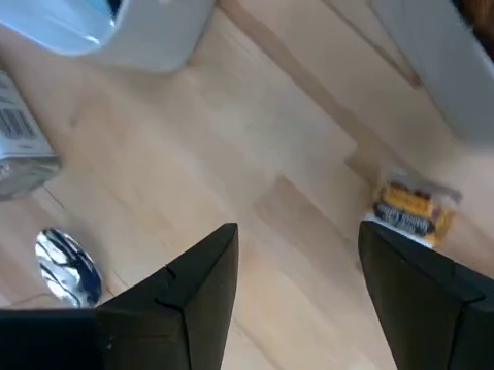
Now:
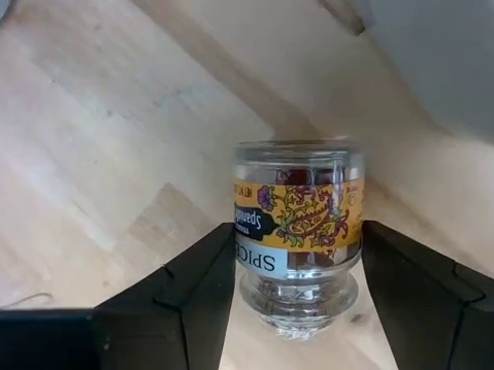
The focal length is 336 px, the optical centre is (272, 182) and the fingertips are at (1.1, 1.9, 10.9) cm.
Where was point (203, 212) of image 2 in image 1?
[306, 197]
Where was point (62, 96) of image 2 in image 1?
[214, 112]
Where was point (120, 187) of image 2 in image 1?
[248, 177]
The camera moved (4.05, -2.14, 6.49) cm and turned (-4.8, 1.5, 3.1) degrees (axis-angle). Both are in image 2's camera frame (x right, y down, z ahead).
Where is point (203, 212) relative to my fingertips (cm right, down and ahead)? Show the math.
Same point in image 1: (306, 197)
Lens distortion: small
With the camera's turn undone = (306, 197) rotated by (4.8, -1.5, -3.1) degrees = (297, 167)
Shift in x = 297 - 203 = 94 px
Pixels from centre = 297 - 272 = 25 px
Depth = (focal length * move right - pixels from centre * move ahead) / shift = (336 * 4.05 - 25 * 6.49) / 94 = (1360.8 - 162.25) / 94 = 1198.55 / 94 = 12.8 cm
Right of the camera = (x - centre x) * depth / focal length = (203 - 272) * 12.8 / 336 = -2.6 cm
Down from the camera = (y - centre y) * depth / focal length = (212 - 182) * 12.8 / 336 = 1.1 cm
Offset = (right, down, depth) - fingertips = (-2.6, 1.1, 12.8) - (1.1, 1.9, 10.9) = (-3.7, -0.8, 1.9) cm
Between the fingers? no
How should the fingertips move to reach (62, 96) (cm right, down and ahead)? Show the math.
Same point in image 1: (214, 112)
Lens distortion: small
With the camera's turn undone = (214, 112) rotated by (4.8, -1.5, -3.1) degrees = (199, 85)
Shift in x = 199 - 62 = 137 px
Pixels from centre = 199 - 272 = -73 px
Depth = (focal length * move right - pixels from centre * move ahead) / shift = (336 * 4.05 - (-73) * 6.49) / 137 = (1360.8 - (-473.77)) / 137 = 1834.57 / 137 = 13.4 cm
Right of the camera = (x - centre x) * depth / focal length = (62 - 272) * 13.4 / 336 = -8.4 cm
Down from the camera = (y - centre y) * depth / focal length = (96 - 182) * 13.4 / 336 = -3.4 cm
Offset = (right, down, depth) - fingertips = (-8.4, -3.4, 13.4) - (1.1, 1.9, 10.9) = (-9.5, -5.3, 2.5) cm
Between the fingers? no
